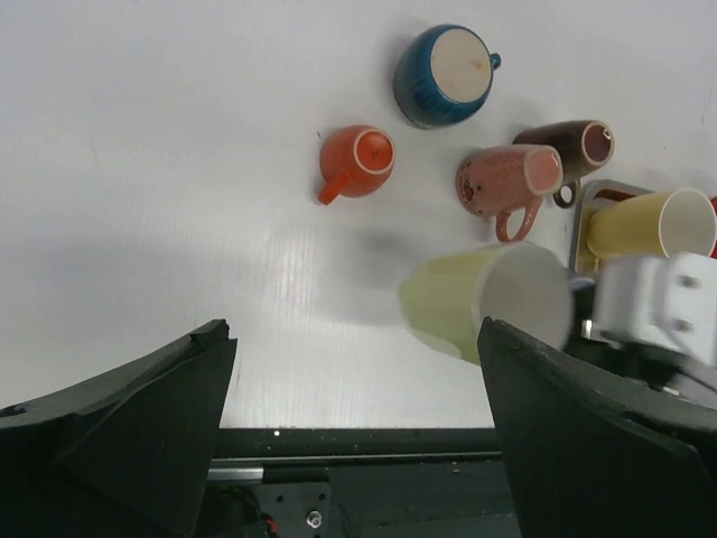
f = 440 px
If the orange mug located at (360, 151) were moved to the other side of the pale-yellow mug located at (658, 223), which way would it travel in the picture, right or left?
right
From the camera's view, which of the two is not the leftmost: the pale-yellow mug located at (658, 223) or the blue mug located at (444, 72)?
the pale-yellow mug
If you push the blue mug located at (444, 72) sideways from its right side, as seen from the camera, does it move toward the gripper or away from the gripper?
toward the gripper
